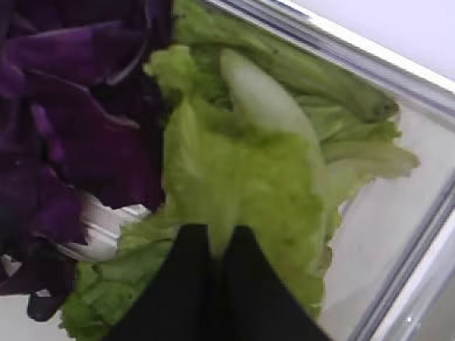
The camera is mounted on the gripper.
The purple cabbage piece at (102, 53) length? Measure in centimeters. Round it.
approx. 4 centimeters
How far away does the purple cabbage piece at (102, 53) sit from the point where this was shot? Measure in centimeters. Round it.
approx. 15 centimeters
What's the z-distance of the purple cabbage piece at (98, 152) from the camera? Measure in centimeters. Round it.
approx. 17 centimeters
